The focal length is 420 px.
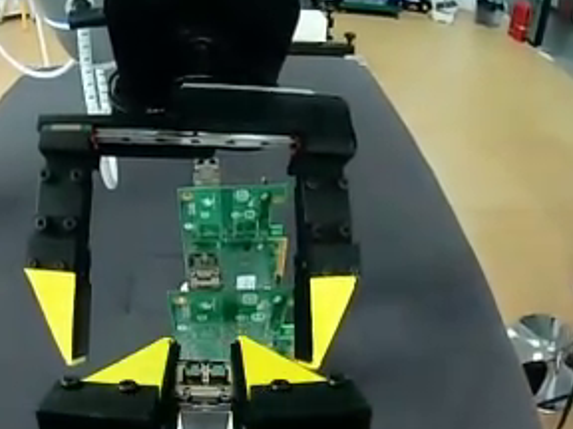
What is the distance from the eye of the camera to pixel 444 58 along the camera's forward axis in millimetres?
2871

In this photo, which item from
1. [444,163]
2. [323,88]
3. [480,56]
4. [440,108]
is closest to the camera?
[323,88]

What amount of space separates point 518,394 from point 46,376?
0.39 meters

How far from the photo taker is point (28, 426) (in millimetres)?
244

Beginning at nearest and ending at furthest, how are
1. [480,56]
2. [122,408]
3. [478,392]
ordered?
[122,408] < [478,392] < [480,56]

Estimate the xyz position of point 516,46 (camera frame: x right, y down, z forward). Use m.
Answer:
(2.272, -1.540, 3.371)

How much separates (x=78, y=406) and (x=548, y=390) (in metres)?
1.40

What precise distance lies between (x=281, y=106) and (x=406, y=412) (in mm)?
249

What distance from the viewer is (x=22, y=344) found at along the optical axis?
0.29 m

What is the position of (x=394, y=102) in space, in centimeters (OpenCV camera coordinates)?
(62.4, -62.0, 226.2)

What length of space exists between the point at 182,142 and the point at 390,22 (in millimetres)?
3744

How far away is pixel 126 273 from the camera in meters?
0.37

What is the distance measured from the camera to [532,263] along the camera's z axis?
1.45 metres

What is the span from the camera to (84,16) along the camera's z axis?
0.585 feet

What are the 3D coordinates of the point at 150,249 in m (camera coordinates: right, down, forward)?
(-0.132, 0.035, 0.395)

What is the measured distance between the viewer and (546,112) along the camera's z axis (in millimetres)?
2409

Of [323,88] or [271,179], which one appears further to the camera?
[323,88]

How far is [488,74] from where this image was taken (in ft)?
9.01

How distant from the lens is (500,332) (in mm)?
345

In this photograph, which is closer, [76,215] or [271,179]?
[76,215]

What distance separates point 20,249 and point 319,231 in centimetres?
35.4

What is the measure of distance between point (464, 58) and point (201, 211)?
3.28 m

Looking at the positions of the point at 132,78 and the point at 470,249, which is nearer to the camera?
the point at 132,78
